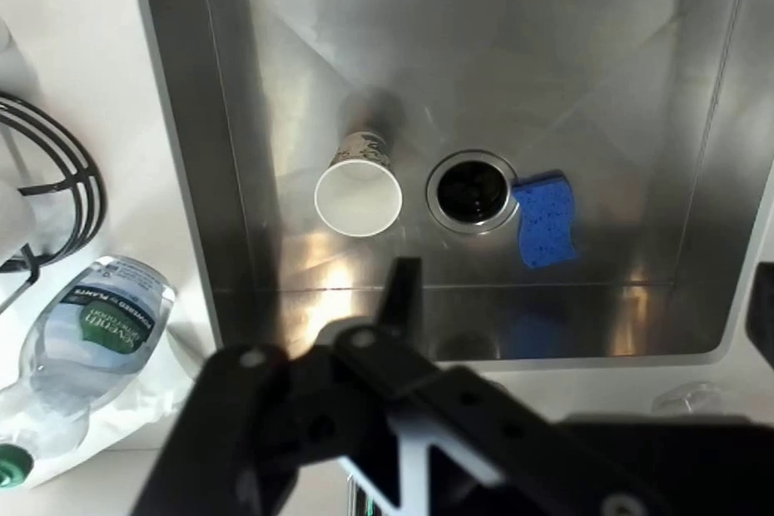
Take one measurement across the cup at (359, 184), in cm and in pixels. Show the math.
Real size ≈ 8.4 cm
Edge pixels: (314, 199), (392, 174)
Apparent size = √((392 - 314)² + (199 - 174)²) = 82 px
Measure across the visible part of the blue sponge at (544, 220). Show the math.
Real size ≈ 6.5 cm
Edge pixels: (521, 224), (573, 217)
Apparent size = √((573 - 521)² + (224 - 217)²) = 52 px
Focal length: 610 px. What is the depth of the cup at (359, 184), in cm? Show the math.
Depth = focal length × real size / apparent size = 610 × 8.4 / 82 = 62.5 cm
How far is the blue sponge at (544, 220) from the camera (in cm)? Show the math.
Depth = focal length × real size / apparent size = 610 × 6.5 / 52 = 76.2 cm
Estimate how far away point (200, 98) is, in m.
0.607
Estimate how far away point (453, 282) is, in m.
0.820
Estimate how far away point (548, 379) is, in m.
0.740
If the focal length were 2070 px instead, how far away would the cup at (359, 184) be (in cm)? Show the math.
Depth = focal length × real size / apparent size = 2070 × 8.4 / 82 = 212.0 cm
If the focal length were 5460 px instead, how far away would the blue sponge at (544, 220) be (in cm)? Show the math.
Depth = focal length × real size / apparent size = 5460 × 6.5 / 52 = 682.5 cm
